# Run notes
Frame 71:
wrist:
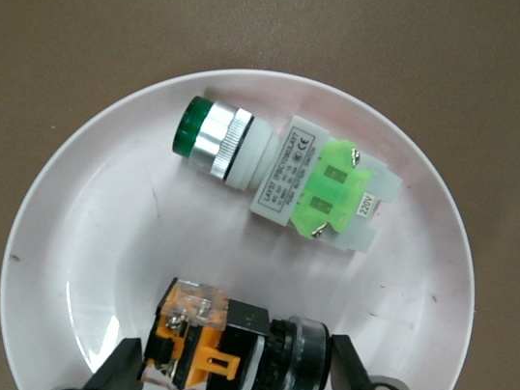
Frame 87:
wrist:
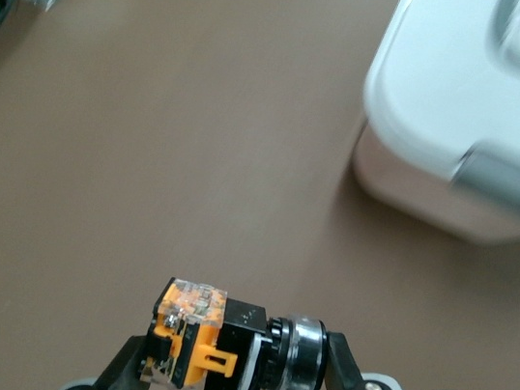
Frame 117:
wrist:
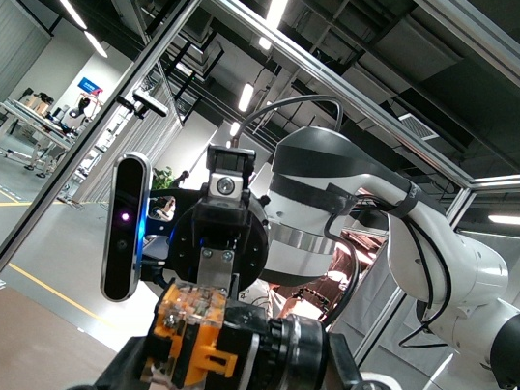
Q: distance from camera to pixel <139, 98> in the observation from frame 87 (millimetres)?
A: 439 millimeters
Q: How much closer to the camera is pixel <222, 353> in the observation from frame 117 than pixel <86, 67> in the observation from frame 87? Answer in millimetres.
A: 324 millimeters
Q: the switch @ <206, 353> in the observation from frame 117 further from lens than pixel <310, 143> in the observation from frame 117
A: No
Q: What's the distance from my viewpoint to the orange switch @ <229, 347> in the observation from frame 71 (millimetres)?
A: 125 millimeters
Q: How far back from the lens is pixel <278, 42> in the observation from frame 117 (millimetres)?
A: 1293 millimeters
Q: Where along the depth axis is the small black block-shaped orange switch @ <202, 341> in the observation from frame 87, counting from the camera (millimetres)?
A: 127 millimeters
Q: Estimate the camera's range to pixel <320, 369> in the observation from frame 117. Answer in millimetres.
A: 132 millimeters
